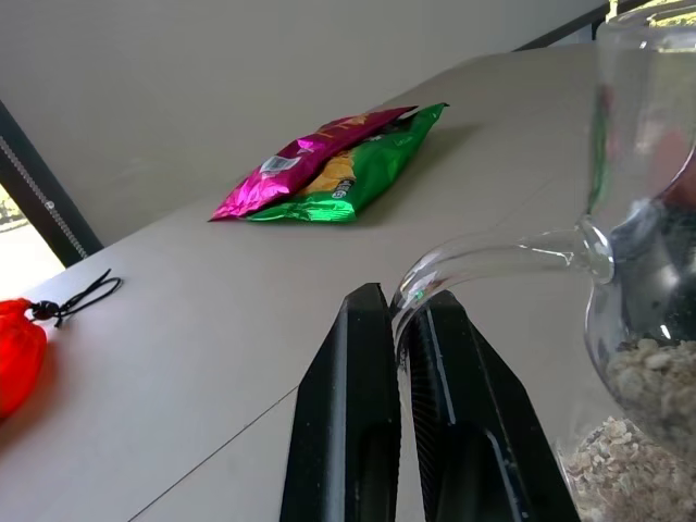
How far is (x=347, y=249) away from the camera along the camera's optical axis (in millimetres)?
308

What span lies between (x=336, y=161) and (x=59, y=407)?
10.87 inches

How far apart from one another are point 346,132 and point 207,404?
0.30 metres

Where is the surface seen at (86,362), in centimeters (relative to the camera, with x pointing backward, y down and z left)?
(-29.7, 6.9, 18.3)

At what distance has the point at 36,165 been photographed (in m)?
0.64

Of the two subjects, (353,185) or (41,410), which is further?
(353,185)

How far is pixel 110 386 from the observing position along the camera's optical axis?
0.26 meters

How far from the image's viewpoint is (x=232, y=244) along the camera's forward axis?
15.62 inches

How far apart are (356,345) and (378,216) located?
0.27 m

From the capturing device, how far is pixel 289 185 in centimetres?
37.5

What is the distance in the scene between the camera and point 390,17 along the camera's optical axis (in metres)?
0.78

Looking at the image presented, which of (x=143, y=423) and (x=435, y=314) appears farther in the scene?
(x=143, y=423)

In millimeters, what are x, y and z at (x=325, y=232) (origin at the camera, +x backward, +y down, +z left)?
(-347, -25, 18)

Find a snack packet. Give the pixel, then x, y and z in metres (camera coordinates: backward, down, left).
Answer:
(332, 163), at (-0.385, -0.090, 0.014)

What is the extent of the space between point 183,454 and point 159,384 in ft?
0.21

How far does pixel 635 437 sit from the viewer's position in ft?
0.42

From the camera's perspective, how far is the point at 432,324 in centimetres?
7.5

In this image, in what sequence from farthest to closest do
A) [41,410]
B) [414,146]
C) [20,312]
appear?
1. [414,146]
2. [20,312]
3. [41,410]
